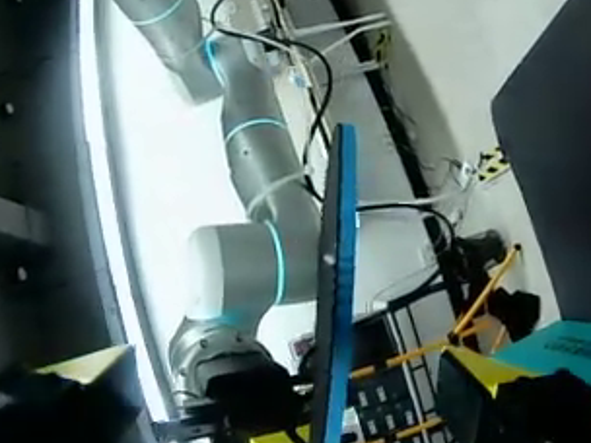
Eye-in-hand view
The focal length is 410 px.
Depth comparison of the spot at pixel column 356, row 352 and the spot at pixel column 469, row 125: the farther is the spot at pixel column 356, row 352.
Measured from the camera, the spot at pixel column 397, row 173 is 11 ft away.
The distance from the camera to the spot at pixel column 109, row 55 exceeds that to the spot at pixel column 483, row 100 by 5 ft.
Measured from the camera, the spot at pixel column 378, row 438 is 8 ft away.
